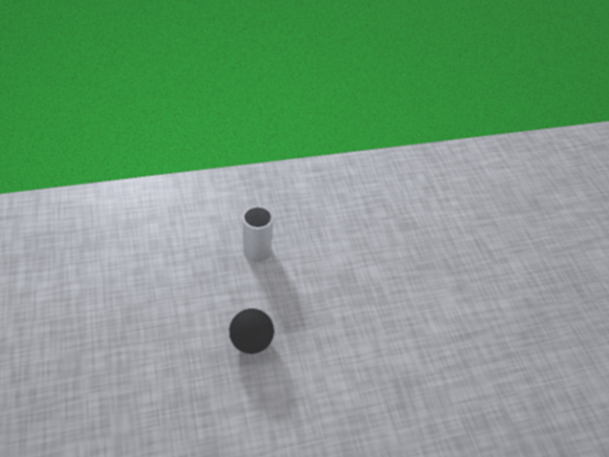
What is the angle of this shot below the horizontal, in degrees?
Approximately 49 degrees
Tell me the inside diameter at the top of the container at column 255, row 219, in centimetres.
Approximately 2.7 cm
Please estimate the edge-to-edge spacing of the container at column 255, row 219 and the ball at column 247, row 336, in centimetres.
Approximately 7.7 cm
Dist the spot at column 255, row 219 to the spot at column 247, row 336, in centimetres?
Approximately 14.2 cm
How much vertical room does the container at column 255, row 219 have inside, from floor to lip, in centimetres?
Approximately 5.1 cm
